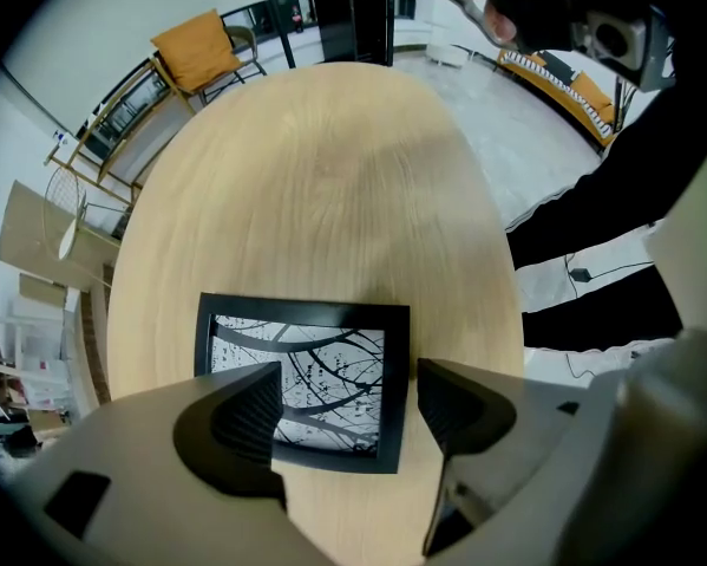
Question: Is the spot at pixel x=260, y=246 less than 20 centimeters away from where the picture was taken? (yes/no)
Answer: Yes.

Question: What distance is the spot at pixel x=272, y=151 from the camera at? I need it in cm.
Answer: I'd say 16.0 centimeters.

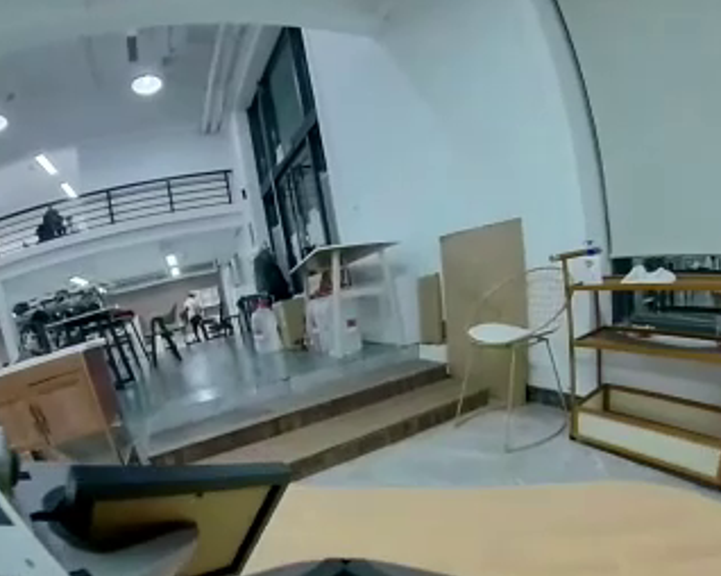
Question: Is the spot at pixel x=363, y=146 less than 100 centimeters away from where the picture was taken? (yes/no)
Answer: No.

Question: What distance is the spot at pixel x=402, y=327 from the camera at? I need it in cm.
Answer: I'd say 251.0 centimeters.

